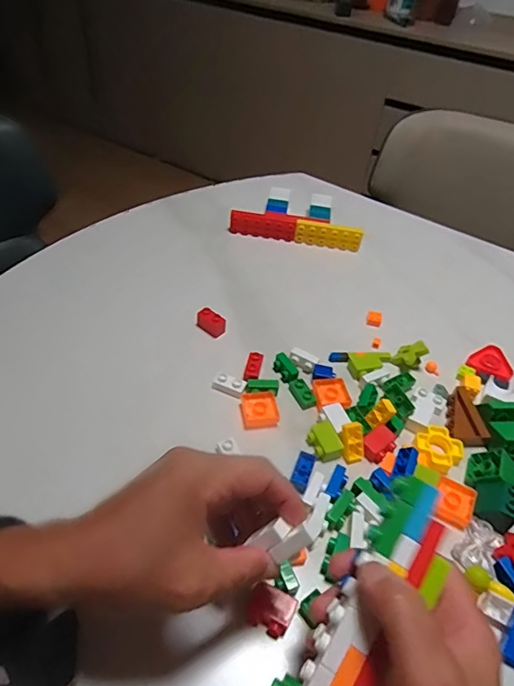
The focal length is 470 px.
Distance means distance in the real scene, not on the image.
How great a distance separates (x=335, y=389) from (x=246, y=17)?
4.356 ft

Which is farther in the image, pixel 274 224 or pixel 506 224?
pixel 506 224

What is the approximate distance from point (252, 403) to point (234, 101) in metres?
1.440

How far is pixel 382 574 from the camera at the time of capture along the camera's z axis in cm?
24.1

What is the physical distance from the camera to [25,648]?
0.291m

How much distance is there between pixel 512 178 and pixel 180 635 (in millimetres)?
1083

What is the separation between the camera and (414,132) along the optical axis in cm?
104.3

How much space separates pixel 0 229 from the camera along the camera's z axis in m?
1.282

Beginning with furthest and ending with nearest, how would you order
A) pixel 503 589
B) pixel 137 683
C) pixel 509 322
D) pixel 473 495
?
pixel 509 322 → pixel 473 495 → pixel 503 589 → pixel 137 683

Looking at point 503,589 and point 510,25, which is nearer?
point 503,589

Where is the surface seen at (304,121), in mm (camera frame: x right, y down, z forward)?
(169, -782, 1645)

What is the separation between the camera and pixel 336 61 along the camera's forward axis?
1.513 m

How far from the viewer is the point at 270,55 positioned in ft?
4.788

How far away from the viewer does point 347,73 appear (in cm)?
154.7

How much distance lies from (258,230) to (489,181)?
66.6 cm

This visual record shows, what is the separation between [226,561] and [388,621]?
0.283 feet

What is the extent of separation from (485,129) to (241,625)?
105.9 cm

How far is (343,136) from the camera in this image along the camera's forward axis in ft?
5.588

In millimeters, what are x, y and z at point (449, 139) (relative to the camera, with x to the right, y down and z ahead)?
(424, -450, 1029)

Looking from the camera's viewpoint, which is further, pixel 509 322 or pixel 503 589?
pixel 509 322

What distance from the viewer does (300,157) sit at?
1748 millimetres

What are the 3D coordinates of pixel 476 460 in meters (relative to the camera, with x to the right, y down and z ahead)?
(0.202, 0.108, 0.428)

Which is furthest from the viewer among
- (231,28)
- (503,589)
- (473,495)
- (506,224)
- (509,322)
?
(231,28)
